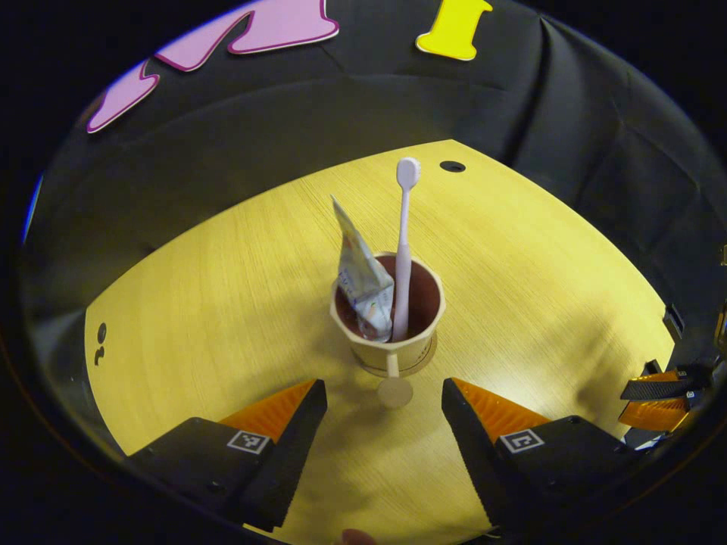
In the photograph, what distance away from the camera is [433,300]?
0.540 feet

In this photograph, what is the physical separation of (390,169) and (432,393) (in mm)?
432

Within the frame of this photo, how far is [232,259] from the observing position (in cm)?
33.1

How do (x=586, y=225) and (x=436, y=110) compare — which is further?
(x=436, y=110)

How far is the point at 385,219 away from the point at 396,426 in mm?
301

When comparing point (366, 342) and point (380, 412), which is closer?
point (366, 342)

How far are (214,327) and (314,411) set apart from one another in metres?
0.218

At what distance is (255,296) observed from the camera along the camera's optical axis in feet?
0.943

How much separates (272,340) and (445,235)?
270 millimetres

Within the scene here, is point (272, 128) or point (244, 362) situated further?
point (272, 128)

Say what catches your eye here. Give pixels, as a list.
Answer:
- cup (415, 350)

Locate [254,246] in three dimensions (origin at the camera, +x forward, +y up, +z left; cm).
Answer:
(34.2, 4.6, 16.7)

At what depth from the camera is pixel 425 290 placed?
0.175 meters

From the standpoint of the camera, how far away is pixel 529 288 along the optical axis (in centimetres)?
25.7

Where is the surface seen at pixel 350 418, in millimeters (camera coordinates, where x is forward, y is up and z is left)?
(194, -159, 16)

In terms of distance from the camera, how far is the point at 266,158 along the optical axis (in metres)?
0.349

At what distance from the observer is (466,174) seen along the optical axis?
416 millimetres

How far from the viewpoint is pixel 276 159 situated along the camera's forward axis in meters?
0.362
